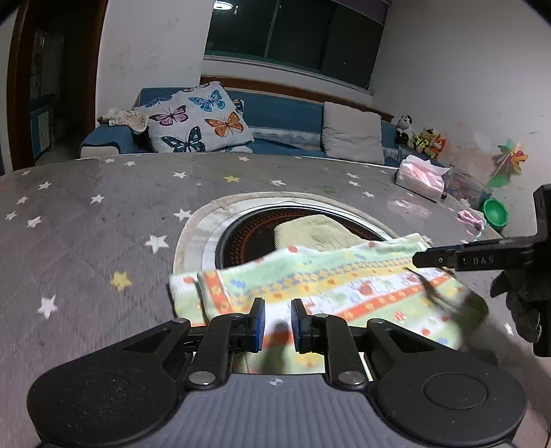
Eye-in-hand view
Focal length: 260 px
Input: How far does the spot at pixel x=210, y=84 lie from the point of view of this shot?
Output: About 1.36 m.
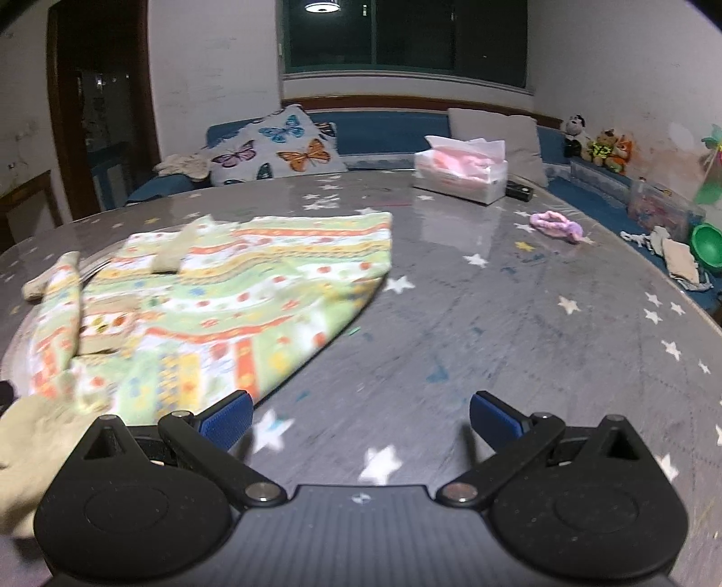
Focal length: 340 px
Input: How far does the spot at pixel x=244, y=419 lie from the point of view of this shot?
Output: About 0.12 m.
